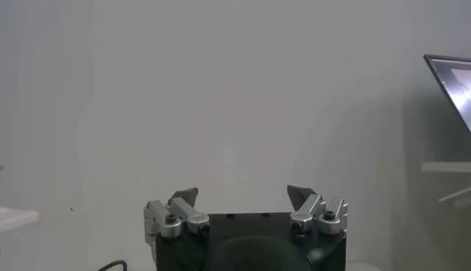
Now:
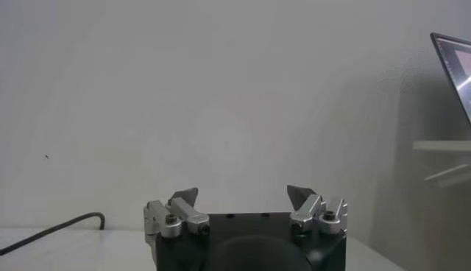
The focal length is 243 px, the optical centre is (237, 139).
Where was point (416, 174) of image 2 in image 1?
[432, 193]
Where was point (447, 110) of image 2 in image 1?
[454, 125]
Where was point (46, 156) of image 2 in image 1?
[71, 210]
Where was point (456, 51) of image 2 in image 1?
[453, 69]
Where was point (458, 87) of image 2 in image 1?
[459, 106]
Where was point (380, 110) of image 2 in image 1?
[385, 132]
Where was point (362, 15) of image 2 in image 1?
[355, 45]
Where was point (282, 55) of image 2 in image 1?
[281, 92]
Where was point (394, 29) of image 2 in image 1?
[387, 53]
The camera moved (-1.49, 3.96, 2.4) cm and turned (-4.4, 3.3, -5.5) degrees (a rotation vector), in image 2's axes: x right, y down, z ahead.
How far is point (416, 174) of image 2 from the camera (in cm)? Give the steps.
Same point in image 1: (432, 193)
Lens distortion: small
Without the rotation = (432, 193) rotated by (4.4, -3.3, 5.5) degrees = (402, 189)
Shift in y = 189 - 174 = 15 px
Pixels from centre = 189 - 139 = 50 px
Depth = (focal length × move down - pixels from centre × move ahead) / shift = (243 × 3.96 - 50 × 2.4) / 15 = (962.28 - 120) / 15 = 842.28 / 15 = 56.2 cm
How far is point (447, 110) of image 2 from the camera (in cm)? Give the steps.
Same point in image 1: (454, 125)
Lens distortion: small
Without the rotation = (454, 125) rotated by (4.4, -3.3, 5.5) degrees = (432, 127)
Shift in y = 127 - 110 = 17 px
Pixels from centre = 127 - 139 = -12 px
Depth = (focal length × move down - pixels from centre × move ahead) / shift = (243 × 3.96 - (-12) × 2.4) / 17 = (962.28 - (-28.8)) / 17 = 991.08 / 17 = 58.3 cm
